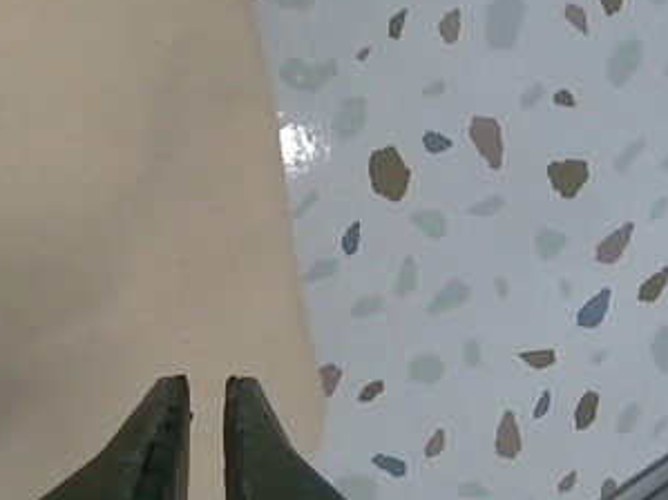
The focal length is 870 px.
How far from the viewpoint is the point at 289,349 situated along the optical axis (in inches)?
11.08

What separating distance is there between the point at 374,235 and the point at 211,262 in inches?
2.31

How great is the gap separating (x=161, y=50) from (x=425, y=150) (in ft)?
0.320

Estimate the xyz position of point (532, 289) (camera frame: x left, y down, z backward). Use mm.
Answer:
(-73, 14, -331)

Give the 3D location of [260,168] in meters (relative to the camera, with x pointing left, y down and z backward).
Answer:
(0.023, -0.025, -0.264)

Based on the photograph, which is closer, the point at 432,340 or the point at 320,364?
the point at 320,364

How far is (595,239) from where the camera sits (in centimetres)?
34.1

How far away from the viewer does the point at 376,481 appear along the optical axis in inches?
12.35

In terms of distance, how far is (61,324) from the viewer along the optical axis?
0.240 meters

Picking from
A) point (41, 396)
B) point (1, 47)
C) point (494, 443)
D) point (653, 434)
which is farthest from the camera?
point (653, 434)

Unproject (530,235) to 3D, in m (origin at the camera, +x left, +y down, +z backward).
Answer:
(-0.071, -0.005, -0.324)

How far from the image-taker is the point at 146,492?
0.092 metres

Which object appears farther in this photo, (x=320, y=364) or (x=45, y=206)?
(x=320, y=364)

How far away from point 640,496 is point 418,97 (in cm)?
21.4

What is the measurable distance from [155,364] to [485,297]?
0.127 meters

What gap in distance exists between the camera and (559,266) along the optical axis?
0.335 m

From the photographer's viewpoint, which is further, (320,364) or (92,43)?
(320,364)

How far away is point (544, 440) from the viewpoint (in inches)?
13.82

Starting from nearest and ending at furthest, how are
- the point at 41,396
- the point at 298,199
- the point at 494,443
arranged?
1. the point at 41,396
2. the point at 298,199
3. the point at 494,443

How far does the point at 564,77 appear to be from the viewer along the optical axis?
316 millimetres

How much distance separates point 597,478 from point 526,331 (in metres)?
0.084

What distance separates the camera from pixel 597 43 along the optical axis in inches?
12.61

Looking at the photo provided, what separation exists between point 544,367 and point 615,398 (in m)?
0.045
